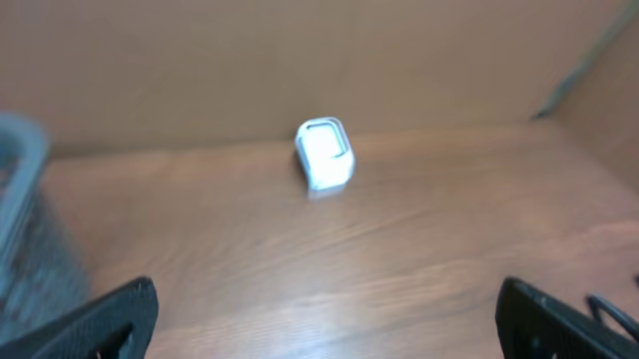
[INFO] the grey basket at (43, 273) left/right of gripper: left
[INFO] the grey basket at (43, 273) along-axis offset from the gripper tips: 0.187 m
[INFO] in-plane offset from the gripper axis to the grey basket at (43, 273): 0.290 m left; 0.163 m down
